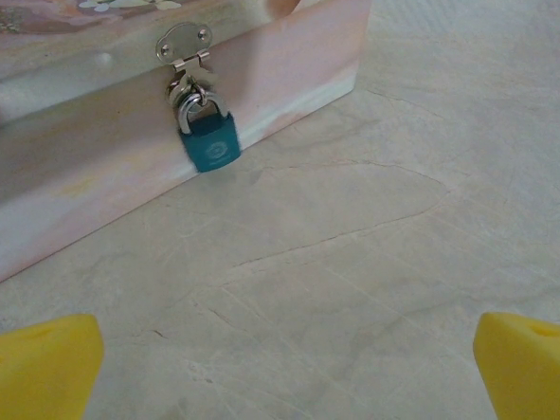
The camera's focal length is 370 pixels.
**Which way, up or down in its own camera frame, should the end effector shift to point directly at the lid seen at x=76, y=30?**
up

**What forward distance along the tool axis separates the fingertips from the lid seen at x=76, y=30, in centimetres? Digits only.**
7

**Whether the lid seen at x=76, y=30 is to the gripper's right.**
no

